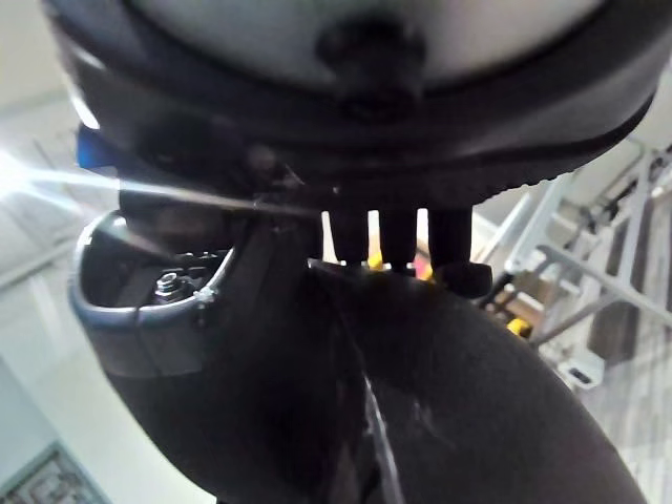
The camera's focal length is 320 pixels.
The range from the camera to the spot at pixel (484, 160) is 6.4 cm.
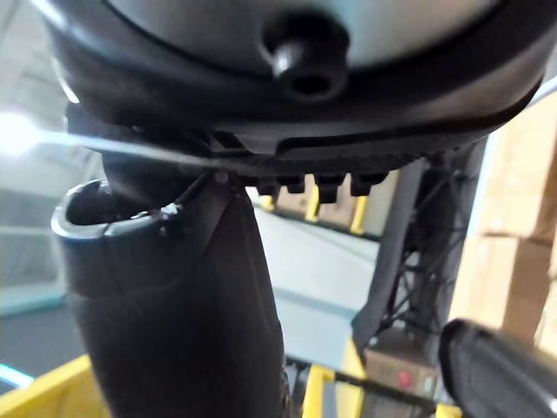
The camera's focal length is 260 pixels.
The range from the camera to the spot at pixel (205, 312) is 6.4 cm.
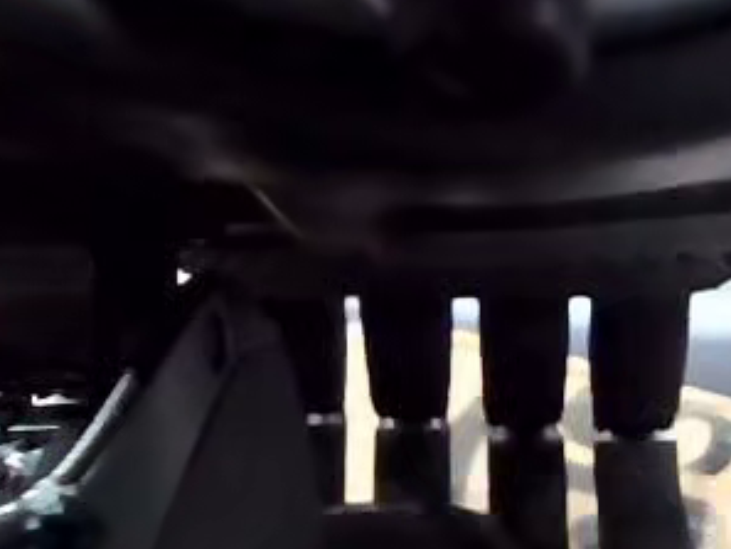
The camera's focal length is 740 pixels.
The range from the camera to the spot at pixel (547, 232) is 6.6 cm.
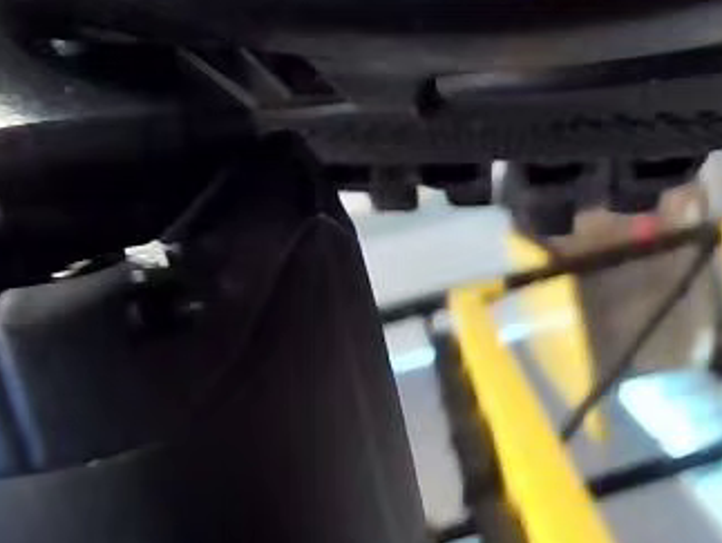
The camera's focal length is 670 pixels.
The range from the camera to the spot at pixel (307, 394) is 6.2 cm.
